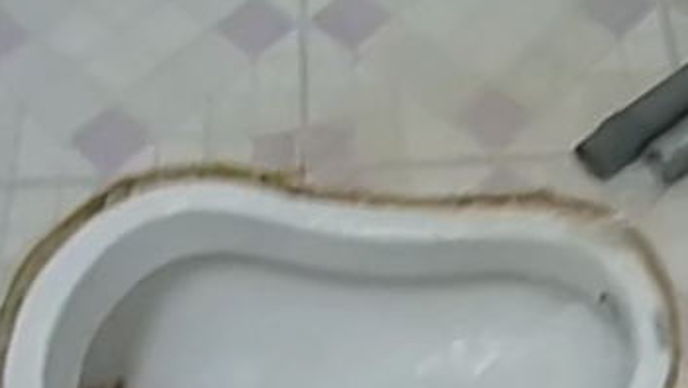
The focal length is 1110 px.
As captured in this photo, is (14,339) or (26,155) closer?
(14,339)

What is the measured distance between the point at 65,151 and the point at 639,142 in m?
0.434

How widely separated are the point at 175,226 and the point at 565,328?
0.308m

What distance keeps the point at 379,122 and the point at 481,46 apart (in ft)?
0.378

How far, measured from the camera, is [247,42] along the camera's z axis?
2.994 ft

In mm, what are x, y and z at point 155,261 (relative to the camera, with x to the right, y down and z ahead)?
(-138, 50, 821)

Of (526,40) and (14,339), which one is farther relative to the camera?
(526,40)

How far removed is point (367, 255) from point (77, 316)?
0.722ft

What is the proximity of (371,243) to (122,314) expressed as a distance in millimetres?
254

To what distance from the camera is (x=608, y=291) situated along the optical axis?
80.9 centimetres

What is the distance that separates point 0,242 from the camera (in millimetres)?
819

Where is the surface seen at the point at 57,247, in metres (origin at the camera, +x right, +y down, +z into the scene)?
(-0.207, 0.040, 0.818)

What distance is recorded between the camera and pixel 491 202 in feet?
2.687

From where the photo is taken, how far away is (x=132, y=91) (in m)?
0.889

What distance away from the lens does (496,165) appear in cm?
82.4

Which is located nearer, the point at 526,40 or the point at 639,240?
the point at 639,240

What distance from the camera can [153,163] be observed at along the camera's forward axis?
854mm

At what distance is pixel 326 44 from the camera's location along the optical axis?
90.6 centimetres

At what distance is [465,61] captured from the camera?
0.894m

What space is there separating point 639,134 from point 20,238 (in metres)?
0.461

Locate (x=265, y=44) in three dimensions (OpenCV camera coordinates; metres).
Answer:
(-0.063, -0.121, 0.910)
